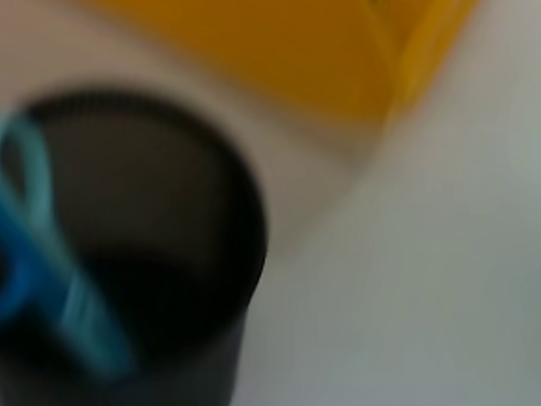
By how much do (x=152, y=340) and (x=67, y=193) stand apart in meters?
0.061

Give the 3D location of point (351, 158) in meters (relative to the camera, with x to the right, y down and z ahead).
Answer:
(0.029, -0.016, 0.402)

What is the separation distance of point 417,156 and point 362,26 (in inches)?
2.36

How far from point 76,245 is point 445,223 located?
0.129 meters

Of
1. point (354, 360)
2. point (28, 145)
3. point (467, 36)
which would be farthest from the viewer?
point (467, 36)

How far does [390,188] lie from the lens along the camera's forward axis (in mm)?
398

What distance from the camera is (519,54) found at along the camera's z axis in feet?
1.387

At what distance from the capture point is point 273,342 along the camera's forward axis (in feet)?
1.222

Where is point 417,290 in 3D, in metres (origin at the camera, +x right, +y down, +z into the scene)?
(0.050, 0.030, 0.382)

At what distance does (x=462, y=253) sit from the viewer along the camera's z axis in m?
0.389

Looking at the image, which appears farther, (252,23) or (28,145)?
(252,23)

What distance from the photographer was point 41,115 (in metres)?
0.291

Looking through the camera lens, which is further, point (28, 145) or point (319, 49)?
point (319, 49)

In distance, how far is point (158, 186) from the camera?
325 millimetres

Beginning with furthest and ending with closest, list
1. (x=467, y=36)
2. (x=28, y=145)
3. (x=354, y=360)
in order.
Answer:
(x=467, y=36) > (x=354, y=360) > (x=28, y=145)

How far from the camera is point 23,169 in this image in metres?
0.292

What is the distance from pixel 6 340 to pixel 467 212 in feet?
0.590

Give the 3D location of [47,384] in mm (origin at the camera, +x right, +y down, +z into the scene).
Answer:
(-53, 43, 273)

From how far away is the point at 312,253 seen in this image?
38.6 cm

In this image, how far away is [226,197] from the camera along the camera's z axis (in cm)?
30.6

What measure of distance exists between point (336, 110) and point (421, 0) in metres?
0.065
